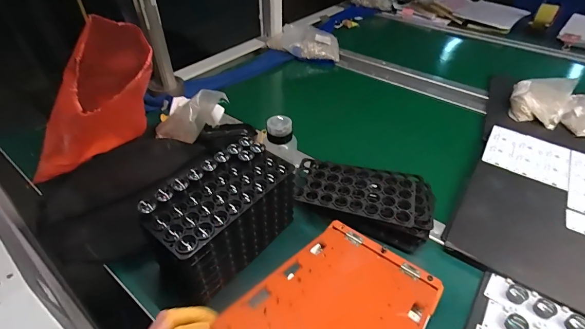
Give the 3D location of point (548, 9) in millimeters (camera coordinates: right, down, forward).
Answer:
(926, -560, 1135)

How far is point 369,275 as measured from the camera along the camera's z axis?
39.6 centimetres

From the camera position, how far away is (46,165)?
533 millimetres

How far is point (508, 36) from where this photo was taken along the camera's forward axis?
45.63 inches

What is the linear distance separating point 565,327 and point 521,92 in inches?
21.79

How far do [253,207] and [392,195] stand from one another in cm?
23.1

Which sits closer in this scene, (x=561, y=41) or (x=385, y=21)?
(x=561, y=41)

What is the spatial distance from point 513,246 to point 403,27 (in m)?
1.025

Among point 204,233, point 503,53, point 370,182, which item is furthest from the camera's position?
point 503,53

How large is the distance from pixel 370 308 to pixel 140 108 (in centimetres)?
52.4

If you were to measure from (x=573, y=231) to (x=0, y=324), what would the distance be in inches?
33.81

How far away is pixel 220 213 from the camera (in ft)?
1.261

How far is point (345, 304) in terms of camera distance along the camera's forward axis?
0.346 meters

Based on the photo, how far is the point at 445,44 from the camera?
119.3 centimetres

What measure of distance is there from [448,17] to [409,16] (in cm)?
15.3

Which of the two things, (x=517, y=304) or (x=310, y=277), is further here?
(x=517, y=304)

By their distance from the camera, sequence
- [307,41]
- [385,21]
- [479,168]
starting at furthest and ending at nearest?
[385,21], [307,41], [479,168]

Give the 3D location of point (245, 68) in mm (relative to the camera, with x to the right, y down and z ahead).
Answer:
(-137, -283, 926)

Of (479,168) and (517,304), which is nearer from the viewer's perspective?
(517,304)

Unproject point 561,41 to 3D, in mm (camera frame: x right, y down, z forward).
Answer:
(913, -418, 1067)

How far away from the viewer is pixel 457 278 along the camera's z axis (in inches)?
17.58

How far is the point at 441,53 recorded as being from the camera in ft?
3.908

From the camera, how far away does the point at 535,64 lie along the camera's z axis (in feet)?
3.379
